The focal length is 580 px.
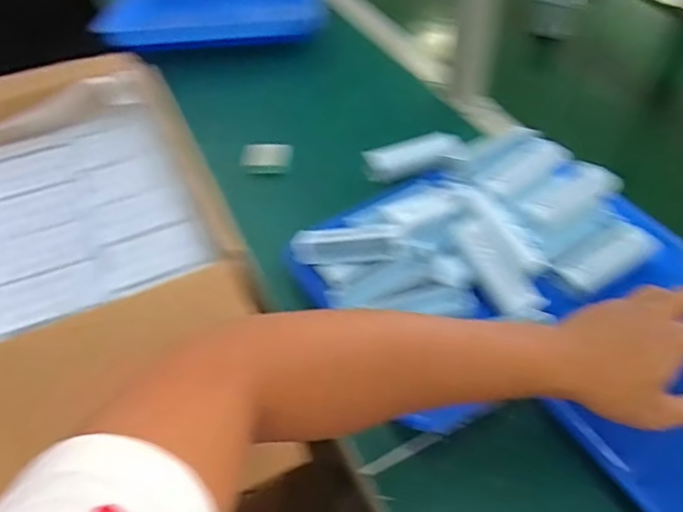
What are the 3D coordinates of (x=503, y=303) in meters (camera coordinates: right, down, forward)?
(0.150, 0.044, 0.534)

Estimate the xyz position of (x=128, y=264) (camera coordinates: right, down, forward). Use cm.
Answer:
(-20.8, 0.8, 57.0)

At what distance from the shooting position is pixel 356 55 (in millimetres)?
881

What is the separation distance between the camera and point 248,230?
3.069 feet

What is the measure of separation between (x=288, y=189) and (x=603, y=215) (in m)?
0.488

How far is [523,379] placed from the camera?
37.5cm

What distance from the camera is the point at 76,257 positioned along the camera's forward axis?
1.885 feet

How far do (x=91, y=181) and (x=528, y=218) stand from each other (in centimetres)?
47.1

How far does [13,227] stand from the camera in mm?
602

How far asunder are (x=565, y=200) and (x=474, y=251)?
0.127 m

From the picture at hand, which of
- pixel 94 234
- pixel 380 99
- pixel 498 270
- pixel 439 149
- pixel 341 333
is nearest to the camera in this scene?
pixel 341 333

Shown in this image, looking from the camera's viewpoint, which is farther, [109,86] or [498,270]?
[109,86]

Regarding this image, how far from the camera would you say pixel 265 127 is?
3.033 ft

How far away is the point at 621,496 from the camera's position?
42.2 centimetres

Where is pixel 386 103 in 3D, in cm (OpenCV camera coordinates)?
(6.8, -22.9, 87.0)

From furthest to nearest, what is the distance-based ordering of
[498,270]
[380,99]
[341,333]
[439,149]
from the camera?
[380,99], [439,149], [498,270], [341,333]

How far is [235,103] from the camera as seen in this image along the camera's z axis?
3.028 feet

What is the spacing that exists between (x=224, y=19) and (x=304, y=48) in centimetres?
13.2

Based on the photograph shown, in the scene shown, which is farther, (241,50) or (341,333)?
(241,50)

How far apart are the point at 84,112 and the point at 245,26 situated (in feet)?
1.032

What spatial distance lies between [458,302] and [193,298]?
23.8 cm

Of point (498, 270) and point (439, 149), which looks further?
point (439, 149)

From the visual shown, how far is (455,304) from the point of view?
541 mm
